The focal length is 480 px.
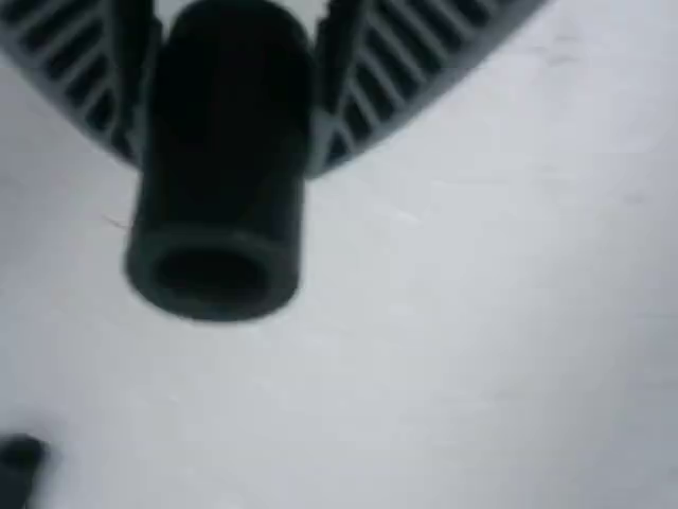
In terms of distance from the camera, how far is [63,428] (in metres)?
0.245

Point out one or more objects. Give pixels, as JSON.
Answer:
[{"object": "black sleeve", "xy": [220, 171]}]
